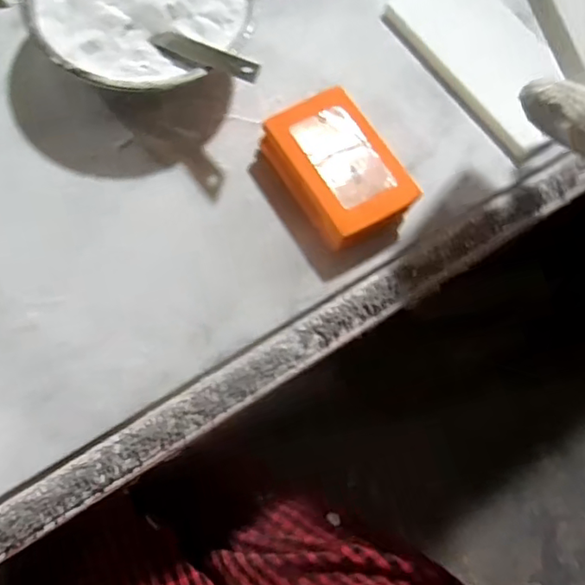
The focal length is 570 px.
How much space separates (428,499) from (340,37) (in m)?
0.96

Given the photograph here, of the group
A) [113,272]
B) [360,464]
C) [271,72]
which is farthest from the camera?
[360,464]

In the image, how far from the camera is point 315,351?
36.5 centimetres

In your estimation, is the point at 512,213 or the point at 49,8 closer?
the point at 49,8

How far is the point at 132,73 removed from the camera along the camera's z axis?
1.139ft

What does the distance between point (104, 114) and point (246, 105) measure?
97 mm

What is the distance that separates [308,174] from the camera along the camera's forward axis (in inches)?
13.91

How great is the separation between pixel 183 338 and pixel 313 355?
8.3 cm

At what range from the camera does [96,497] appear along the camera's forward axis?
318mm

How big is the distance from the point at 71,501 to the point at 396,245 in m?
0.25

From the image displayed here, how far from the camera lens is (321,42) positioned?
16.81 inches

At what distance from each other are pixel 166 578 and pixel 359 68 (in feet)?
1.38

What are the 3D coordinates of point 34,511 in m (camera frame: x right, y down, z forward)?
(-0.143, 0.122, 0.302)

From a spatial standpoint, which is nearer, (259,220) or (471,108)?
(259,220)

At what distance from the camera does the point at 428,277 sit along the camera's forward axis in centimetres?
39.8

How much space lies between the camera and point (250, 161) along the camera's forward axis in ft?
1.26

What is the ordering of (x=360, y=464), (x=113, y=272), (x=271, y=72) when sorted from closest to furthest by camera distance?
(x=113, y=272), (x=271, y=72), (x=360, y=464)

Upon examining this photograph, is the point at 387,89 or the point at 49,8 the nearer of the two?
the point at 49,8

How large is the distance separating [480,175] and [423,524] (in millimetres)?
919

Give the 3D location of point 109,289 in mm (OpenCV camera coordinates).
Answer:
(-113, -2, 343)

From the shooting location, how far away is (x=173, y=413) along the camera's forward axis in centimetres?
33.1

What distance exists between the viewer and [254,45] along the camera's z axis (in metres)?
0.42

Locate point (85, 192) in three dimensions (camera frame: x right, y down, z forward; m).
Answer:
(-0.135, -0.066, 0.360)
